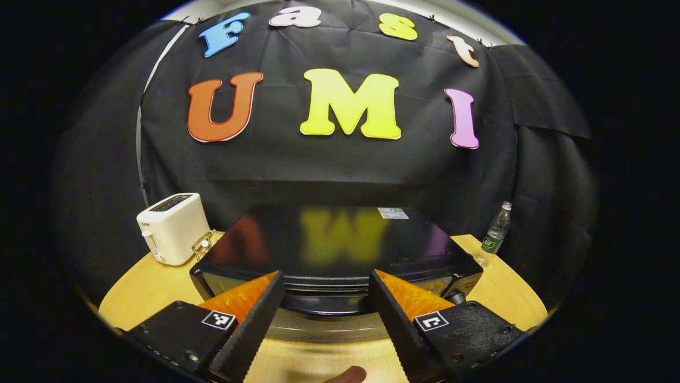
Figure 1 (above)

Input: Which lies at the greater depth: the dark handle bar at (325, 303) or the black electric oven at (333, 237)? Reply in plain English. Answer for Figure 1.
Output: The black electric oven is deeper.
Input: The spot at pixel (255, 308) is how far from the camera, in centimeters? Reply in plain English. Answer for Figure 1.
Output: It's roughly 7.7 centimeters from the lens.
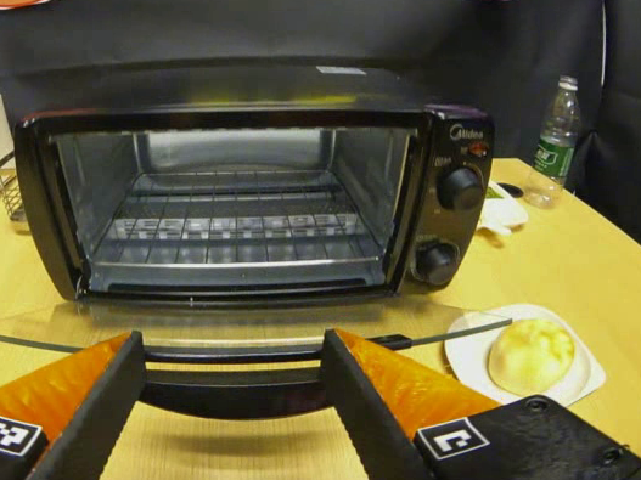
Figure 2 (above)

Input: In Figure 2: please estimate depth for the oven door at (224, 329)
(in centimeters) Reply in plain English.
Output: I'd estimate 28.2 centimeters.
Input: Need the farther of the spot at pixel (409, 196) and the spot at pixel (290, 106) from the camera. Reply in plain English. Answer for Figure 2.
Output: It's the spot at pixel (409, 196).
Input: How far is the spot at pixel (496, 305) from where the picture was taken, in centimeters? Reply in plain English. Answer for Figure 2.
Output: Estimated at 32.2 centimeters.
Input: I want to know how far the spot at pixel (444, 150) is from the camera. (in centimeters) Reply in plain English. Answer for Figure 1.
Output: Approximately 55.8 centimeters.
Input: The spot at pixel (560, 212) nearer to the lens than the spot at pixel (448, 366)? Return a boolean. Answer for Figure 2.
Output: false
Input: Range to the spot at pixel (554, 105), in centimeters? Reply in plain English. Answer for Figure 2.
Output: 41.8 centimeters from the camera.
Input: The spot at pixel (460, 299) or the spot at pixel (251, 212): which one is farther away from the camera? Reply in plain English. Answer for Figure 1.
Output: It's the spot at pixel (251, 212).
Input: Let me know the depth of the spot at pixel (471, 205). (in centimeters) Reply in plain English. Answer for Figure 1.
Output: Roughly 62.4 centimeters.
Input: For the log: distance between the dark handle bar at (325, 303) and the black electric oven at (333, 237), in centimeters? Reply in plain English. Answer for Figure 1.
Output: 8.9 centimeters or so.
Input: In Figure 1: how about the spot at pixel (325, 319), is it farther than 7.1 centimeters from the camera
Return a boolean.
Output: true
